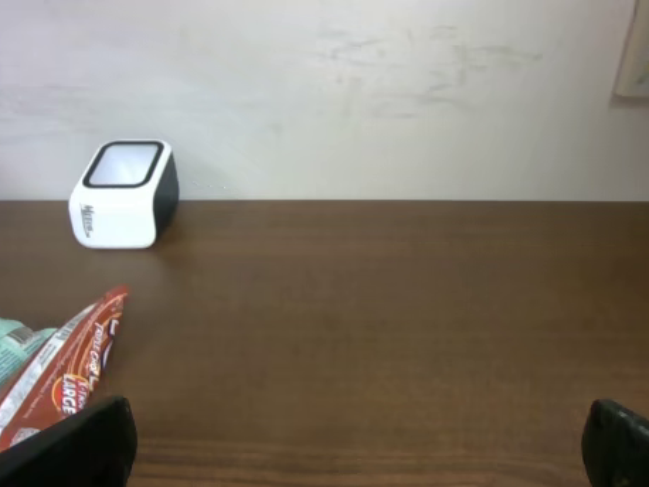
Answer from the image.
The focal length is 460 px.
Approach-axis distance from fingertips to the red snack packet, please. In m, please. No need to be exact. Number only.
0.16
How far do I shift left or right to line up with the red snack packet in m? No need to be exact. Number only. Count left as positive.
+0.21
